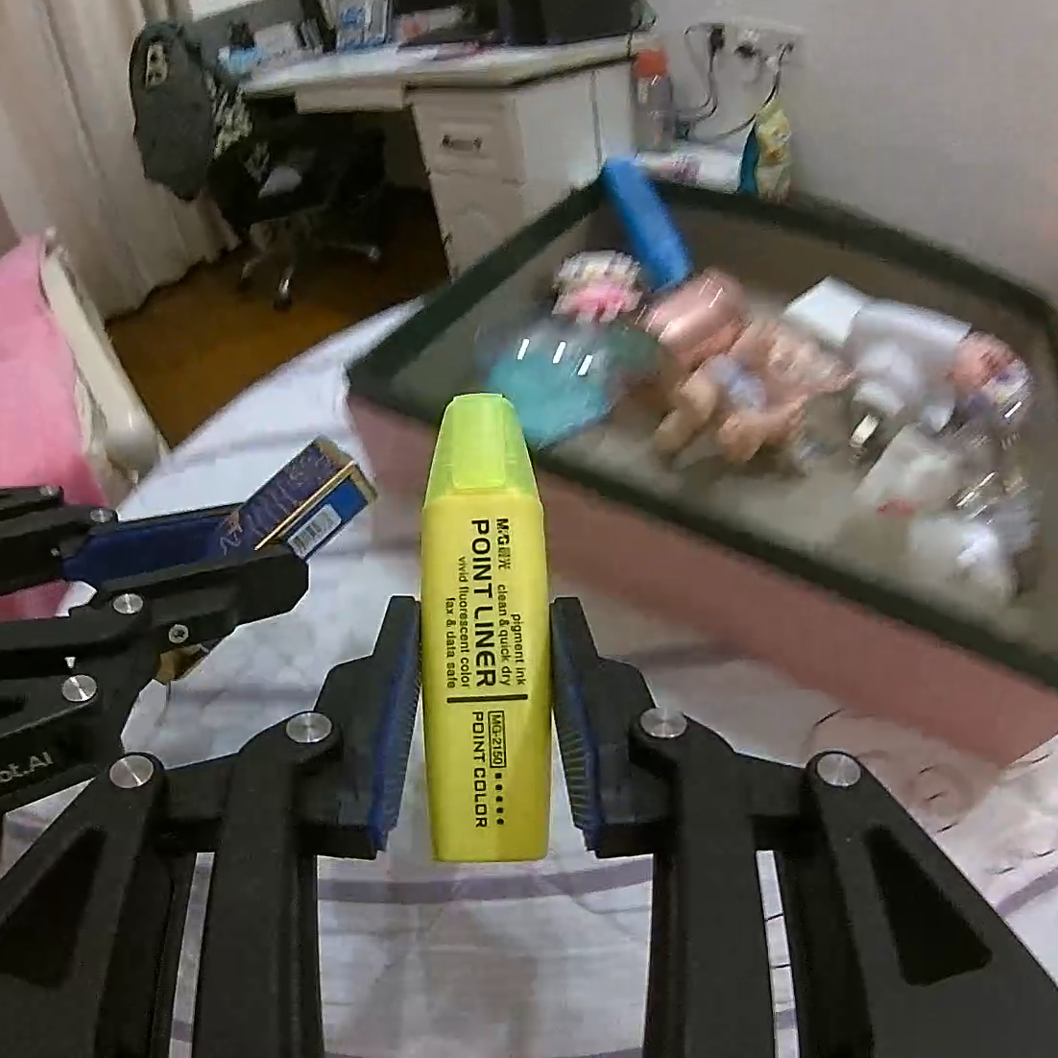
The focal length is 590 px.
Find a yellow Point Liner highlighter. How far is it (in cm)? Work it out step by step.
Pixel: (485, 637)
Endpoints: (422, 629), (550, 627)
Size in the image = sqrt((550 - 422)^2 + (629 - 627)^2) = 128 px
Physical size ≈ 2.3 cm
Depth = focal length * physical size / size in the image = 590 * 2.3 / 128 = 10.6 cm
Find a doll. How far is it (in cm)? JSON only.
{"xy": [742, 387], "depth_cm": 20.2}
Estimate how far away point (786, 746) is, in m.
0.149
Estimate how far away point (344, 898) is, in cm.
13.6
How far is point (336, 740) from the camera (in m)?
0.071
